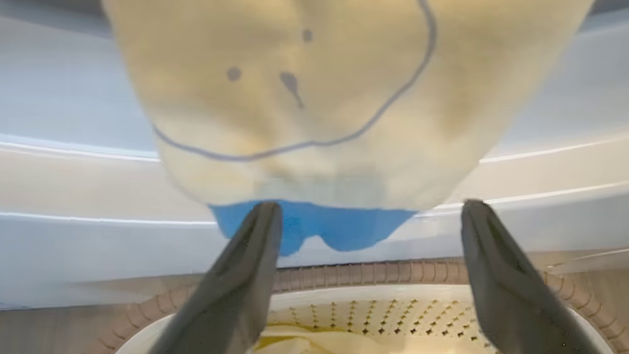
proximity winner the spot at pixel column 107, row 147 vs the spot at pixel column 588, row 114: spot at pixel column 588, row 114
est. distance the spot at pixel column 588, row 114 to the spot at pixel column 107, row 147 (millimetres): 160
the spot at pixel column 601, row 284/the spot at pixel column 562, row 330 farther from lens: spot at pixel column 601, row 284
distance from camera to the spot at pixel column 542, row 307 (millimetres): 68
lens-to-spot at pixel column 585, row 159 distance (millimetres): 150
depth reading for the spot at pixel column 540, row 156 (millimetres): 155
